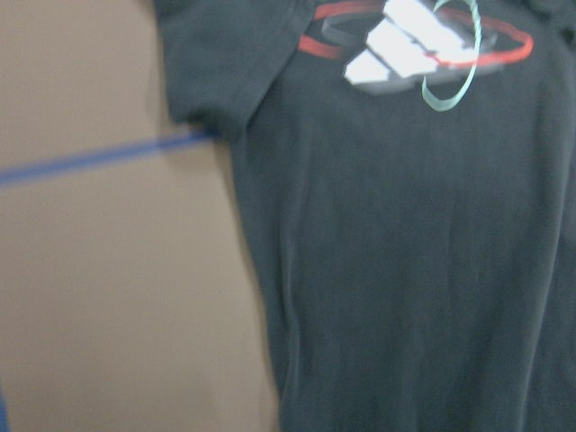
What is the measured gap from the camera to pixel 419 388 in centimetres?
26.9

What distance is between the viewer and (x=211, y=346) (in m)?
0.258

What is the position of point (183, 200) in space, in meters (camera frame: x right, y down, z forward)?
(-0.074, -0.013, 0.293)

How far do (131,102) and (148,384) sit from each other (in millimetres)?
202

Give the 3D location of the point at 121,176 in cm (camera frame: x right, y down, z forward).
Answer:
(-11.7, -2.9, 29.1)

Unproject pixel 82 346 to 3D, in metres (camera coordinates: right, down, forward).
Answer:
(-0.121, 0.075, 0.245)

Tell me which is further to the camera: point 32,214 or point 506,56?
point 506,56

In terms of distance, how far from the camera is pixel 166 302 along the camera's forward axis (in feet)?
0.863

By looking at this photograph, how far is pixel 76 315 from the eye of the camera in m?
0.250

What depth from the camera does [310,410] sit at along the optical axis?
0.824 ft

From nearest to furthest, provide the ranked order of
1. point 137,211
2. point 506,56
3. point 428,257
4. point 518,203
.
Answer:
point 137,211
point 428,257
point 518,203
point 506,56

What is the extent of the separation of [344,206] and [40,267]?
20.4cm

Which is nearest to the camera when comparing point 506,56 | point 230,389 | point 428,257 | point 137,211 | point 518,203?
point 230,389

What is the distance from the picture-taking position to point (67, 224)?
27.1 centimetres

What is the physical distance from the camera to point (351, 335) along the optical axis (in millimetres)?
274

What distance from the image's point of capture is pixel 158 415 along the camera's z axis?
238 mm

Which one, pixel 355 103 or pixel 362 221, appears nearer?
pixel 362 221

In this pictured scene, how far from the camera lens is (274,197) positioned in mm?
298

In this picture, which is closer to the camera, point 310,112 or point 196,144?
point 196,144

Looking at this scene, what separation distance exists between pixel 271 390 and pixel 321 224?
0.378 feet

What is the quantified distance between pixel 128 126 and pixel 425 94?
9.71 inches

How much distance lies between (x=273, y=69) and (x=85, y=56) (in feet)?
0.486

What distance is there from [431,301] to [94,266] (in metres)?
0.226
